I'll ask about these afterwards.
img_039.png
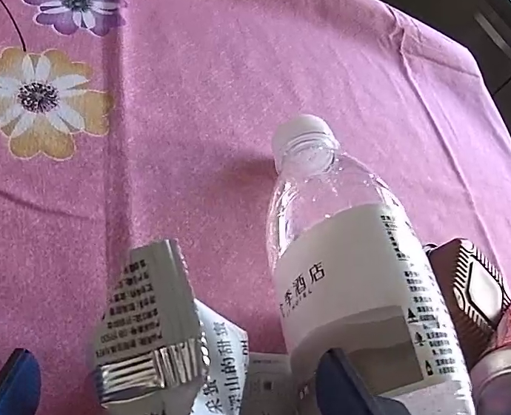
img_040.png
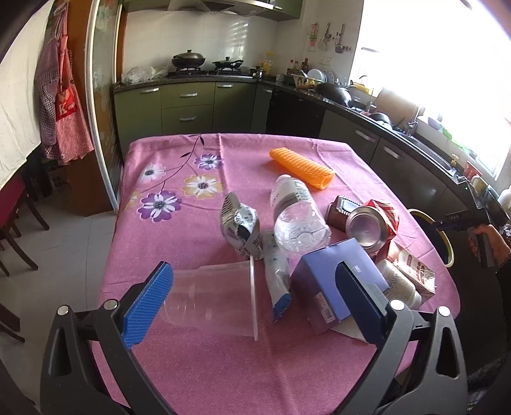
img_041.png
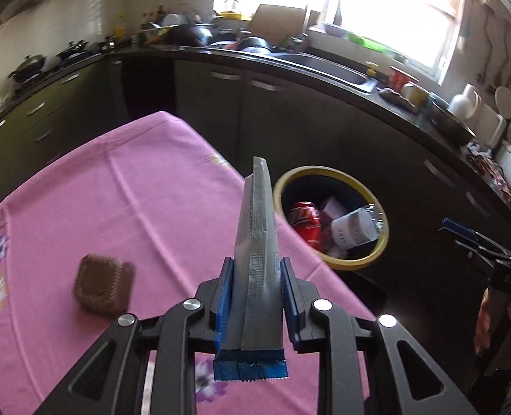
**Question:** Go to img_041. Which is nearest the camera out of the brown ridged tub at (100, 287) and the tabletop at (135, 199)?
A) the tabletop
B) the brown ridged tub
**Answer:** B) the brown ridged tub

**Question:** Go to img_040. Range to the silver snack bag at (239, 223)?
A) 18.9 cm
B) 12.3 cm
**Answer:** A) 18.9 cm

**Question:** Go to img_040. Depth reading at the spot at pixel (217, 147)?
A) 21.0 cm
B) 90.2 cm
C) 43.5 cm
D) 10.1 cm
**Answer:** C) 43.5 cm

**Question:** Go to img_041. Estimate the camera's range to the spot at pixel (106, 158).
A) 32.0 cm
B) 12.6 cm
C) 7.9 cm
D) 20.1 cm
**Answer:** A) 32.0 cm

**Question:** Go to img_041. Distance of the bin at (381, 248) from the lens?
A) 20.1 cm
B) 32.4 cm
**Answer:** B) 32.4 cm

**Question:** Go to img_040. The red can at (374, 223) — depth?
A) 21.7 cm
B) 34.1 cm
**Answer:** A) 21.7 cm

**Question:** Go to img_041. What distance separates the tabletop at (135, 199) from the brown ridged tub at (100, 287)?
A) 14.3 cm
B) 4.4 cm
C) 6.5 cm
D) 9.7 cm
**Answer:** A) 14.3 cm

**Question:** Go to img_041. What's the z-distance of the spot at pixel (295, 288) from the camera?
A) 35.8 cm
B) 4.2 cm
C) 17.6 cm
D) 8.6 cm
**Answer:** D) 8.6 cm

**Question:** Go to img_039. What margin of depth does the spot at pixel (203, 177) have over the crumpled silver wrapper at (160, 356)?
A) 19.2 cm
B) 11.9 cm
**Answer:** B) 11.9 cm

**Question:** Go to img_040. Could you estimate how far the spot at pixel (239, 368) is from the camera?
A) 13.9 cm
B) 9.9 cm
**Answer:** A) 13.9 cm

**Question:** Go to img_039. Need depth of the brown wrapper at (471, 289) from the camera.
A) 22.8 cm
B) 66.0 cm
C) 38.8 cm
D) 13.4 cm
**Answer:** A) 22.8 cm

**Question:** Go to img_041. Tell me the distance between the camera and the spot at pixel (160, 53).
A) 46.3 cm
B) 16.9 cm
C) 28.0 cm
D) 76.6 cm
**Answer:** D) 76.6 cm

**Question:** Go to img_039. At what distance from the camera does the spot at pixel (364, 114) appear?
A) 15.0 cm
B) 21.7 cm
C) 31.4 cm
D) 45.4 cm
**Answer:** C) 31.4 cm

